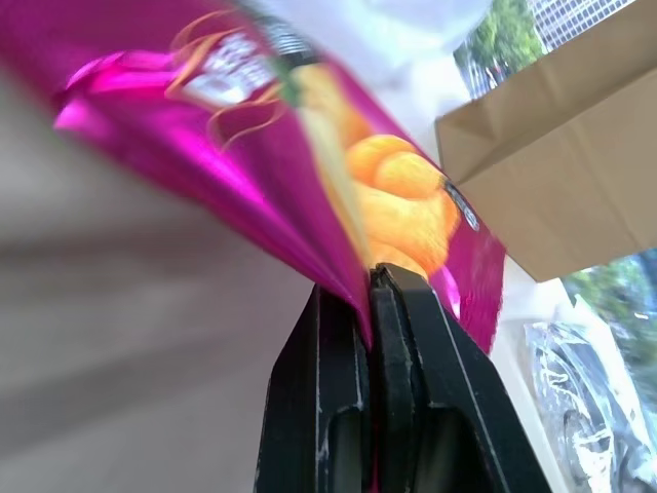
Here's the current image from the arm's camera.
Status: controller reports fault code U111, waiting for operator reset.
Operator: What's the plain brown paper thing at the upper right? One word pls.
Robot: Bag
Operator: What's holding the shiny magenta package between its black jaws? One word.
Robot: Gripper
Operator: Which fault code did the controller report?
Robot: The controller reported fault code U111.
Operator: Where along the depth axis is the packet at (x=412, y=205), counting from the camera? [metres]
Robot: about 0.122 meters
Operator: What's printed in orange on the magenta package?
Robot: It has a picture of rounded orange pieces that look like snacks.
